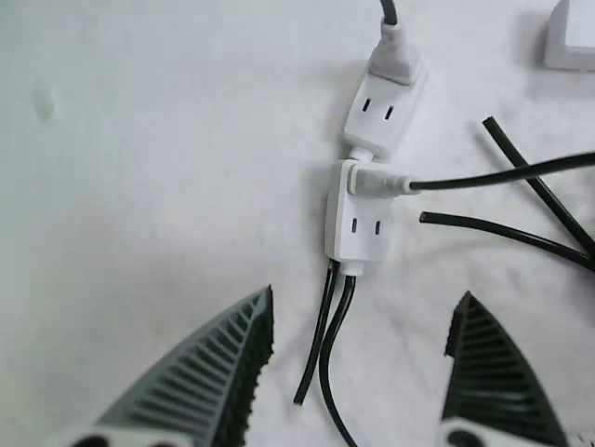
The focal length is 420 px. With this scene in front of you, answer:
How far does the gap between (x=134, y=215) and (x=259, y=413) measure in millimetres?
122

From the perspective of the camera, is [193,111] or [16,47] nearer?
[193,111]

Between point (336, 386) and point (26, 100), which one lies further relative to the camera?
point (26, 100)

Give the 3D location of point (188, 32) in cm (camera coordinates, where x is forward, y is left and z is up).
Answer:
(22.2, 5.2, 9.7)

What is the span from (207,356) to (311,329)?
0.392 ft

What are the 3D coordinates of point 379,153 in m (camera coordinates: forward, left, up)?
(0.198, -0.043, 0.031)

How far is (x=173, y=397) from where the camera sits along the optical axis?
86 millimetres

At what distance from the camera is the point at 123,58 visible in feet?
0.761

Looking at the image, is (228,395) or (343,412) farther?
(343,412)

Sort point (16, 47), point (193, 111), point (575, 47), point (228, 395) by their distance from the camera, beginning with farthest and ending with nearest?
point (16, 47) → point (193, 111) → point (575, 47) → point (228, 395)

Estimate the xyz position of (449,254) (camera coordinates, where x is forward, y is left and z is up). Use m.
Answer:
(0.196, -0.075, -0.017)

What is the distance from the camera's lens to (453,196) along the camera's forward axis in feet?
0.640

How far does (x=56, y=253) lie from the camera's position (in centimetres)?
24.1

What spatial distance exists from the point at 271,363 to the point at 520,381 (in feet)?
0.460

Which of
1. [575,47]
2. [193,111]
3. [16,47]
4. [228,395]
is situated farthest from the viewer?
[16,47]

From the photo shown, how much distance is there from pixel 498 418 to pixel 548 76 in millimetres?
161

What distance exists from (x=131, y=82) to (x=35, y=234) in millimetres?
103

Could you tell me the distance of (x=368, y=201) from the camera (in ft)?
0.632

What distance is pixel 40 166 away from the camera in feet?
0.802

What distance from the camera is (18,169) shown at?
248 mm

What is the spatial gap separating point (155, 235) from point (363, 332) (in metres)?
0.119

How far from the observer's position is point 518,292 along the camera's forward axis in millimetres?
191

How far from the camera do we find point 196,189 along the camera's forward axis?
0.222 m
